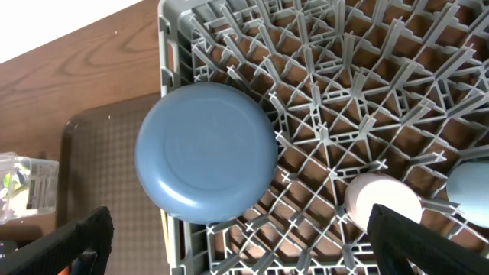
Is the gripper's aim off the blue plate at (x=206, y=143) by no more than 40 millimetres? (Y/N) N
Would a 84 millimetres advance of the TCP along its approach vector fall short of the blue plate at (x=206, y=143)? (Y/N) Y
